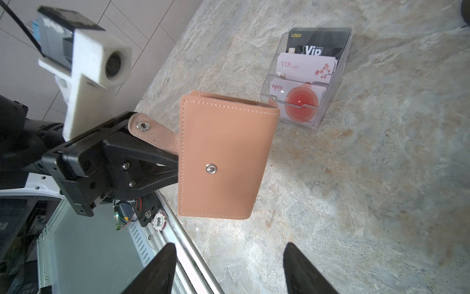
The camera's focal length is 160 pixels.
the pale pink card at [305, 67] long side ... 8.9 centimeters.
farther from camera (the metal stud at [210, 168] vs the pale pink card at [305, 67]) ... The pale pink card.
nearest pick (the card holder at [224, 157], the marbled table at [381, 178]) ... The card holder.
